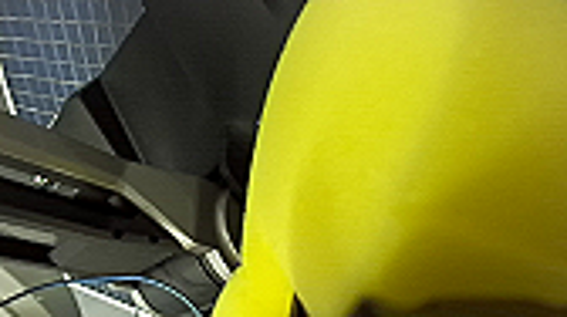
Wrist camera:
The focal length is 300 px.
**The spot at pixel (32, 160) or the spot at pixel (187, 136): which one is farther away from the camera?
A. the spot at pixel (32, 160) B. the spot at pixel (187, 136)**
B. the spot at pixel (187, 136)

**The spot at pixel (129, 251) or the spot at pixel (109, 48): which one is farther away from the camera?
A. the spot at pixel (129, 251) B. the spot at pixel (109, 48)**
B. the spot at pixel (109, 48)

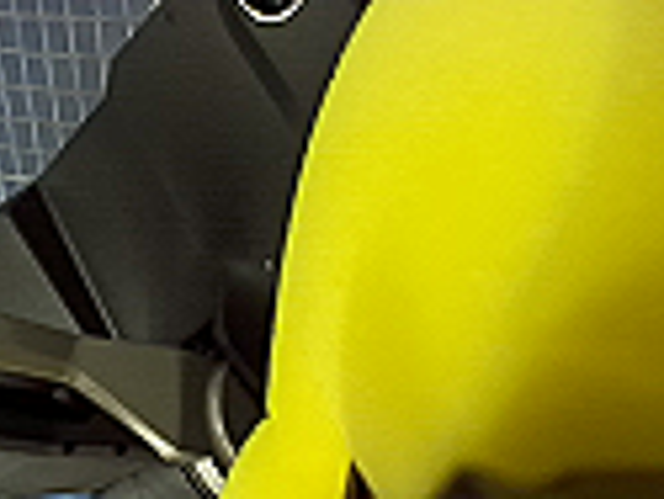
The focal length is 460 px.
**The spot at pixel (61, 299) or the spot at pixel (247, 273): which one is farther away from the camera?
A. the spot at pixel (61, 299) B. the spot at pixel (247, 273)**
A. the spot at pixel (61, 299)

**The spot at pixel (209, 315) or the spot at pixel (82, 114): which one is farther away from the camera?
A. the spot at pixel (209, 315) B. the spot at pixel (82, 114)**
B. the spot at pixel (82, 114)

